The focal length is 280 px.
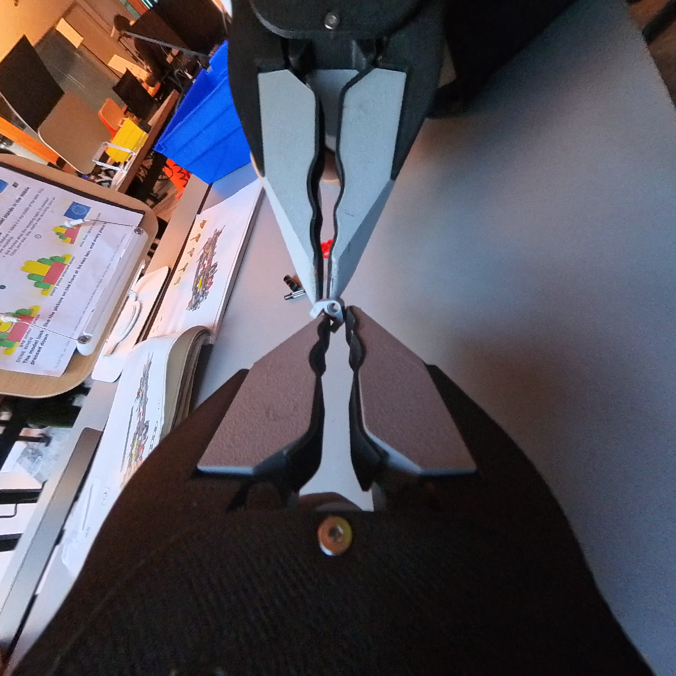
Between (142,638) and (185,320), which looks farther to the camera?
(185,320)

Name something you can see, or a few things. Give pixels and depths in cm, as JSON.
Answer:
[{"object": "grey table", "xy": [512, 256], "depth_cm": 16.0}]

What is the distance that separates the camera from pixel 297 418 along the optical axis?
0.251ft

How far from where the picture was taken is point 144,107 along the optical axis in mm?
3477

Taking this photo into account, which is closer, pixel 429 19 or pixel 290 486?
pixel 290 486

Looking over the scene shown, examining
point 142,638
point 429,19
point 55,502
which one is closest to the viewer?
point 142,638

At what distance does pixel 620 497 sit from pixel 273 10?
0.23 metres

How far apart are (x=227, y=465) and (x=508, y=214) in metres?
0.20

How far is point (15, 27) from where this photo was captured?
467.4 centimetres

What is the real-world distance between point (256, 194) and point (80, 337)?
302mm

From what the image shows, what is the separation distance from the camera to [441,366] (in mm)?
160

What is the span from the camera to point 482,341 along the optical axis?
152 mm

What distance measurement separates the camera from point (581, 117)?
6.62 inches

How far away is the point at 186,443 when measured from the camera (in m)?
0.07

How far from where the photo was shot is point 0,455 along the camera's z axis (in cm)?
118.7

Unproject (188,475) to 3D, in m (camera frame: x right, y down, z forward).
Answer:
(-0.033, 0.031, 0.063)

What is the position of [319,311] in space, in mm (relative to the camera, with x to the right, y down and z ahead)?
(-9, -13, 140)

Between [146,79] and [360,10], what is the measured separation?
572.6 centimetres
